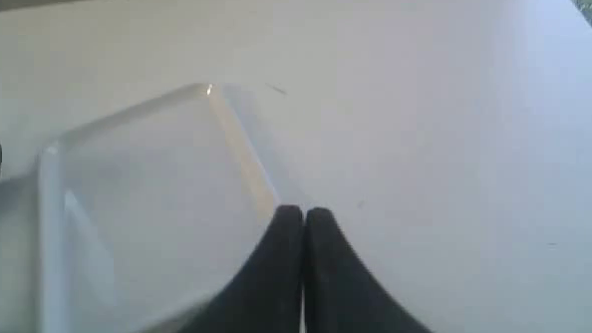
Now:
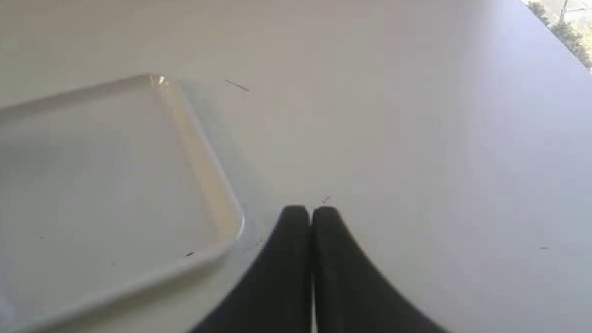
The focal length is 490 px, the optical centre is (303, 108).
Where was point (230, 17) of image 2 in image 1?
[265, 10]
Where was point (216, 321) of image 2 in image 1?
on the gripper
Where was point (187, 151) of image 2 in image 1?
[238, 161]
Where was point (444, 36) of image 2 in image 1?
[473, 14]
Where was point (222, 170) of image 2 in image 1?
[270, 179]
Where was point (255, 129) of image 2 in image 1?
[296, 134]
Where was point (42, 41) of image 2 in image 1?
[101, 53]
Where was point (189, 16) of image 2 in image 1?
[228, 13]
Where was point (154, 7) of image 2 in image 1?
[195, 5]
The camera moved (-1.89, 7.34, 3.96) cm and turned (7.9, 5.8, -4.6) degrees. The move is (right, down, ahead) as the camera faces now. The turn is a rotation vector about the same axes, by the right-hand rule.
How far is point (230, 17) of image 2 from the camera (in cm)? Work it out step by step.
In image 1: (265, 10)
Lens distortion: small
With the camera's turn undone = (265, 10) rotated by (-7.9, -5.8, 4.6) degrees = (221, 73)
Disparity in y = 73 - 17 = 56 px
Pixels from centre = 73 - 108 = -35 px
Depth = (focal length * move down - pixels from centre * move ahead) / disparity = (490 * 7.34 - (-35) * 3.96) / 56 = (3596.6 - (-138.6)) / 56 = 3735.2 / 56 = 66.7 cm
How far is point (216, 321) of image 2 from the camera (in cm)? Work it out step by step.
In image 1: it moves with the camera, so can't triangulate
Depth ≈ 7.3 cm
